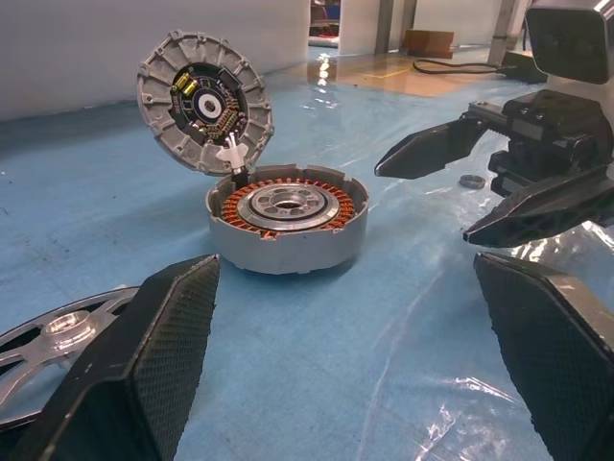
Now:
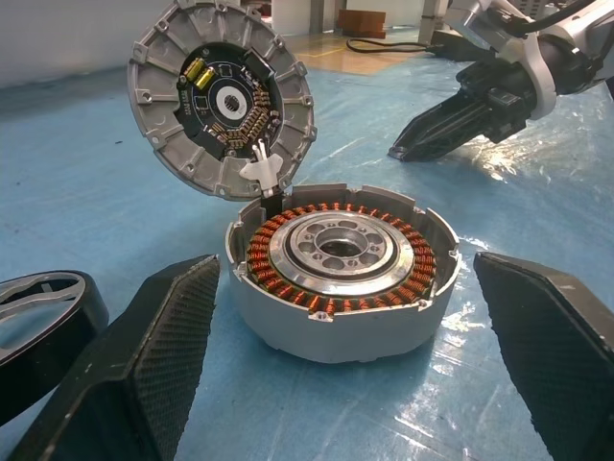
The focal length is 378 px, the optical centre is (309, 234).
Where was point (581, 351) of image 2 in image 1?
on the gripper
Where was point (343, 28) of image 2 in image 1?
[409, 48]
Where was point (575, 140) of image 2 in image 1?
out of view
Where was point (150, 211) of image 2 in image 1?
hidden
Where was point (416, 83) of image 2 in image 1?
hidden
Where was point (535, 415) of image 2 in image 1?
on the gripper
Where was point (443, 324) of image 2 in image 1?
hidden
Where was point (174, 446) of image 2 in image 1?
on the gripper
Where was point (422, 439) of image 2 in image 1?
out of view
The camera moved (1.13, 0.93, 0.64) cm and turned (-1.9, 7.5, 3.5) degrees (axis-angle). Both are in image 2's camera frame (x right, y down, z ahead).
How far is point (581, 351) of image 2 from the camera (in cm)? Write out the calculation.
Same point in image 1: it moves with the camera, so can't triangulate
Estimated depth: about 6.2 cm
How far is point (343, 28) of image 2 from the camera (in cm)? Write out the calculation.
Same point in image 1: (409, 48)
Lens distortion: small
With the camera's turn undone = (409, 48) rotated by (1.9, -7.5, -3.5) degrees = (347, 33)
Shift in y = 33 - 28 = 5 px, too small to triangulate
Estimated depth: about 96.3 cm
